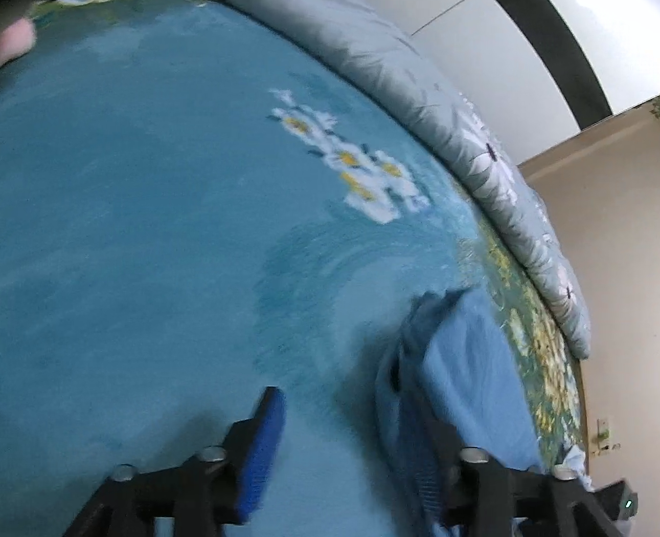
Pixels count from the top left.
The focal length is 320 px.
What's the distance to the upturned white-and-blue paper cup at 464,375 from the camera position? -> I can't answer that: there isn't an upturned white-and-blue paper cup in the photo.
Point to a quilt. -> 385,79
